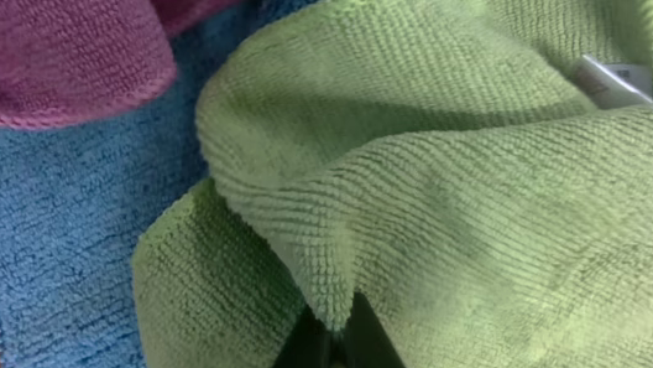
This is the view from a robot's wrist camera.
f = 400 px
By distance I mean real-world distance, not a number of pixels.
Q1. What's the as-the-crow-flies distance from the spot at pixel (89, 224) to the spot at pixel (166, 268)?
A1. about 3.6 cm

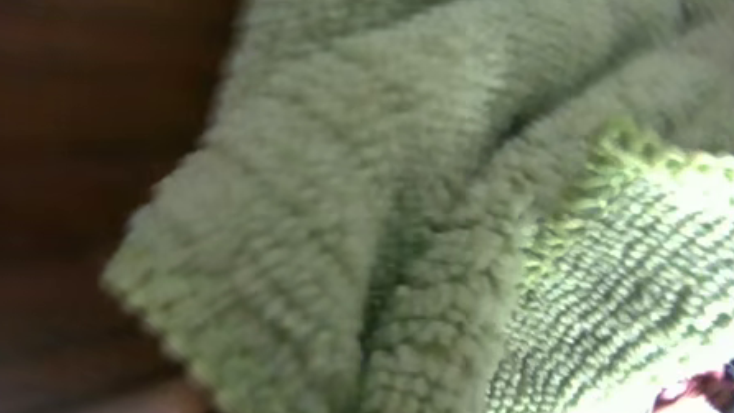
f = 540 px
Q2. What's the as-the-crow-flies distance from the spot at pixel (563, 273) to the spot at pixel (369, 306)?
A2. about 3.7 cm

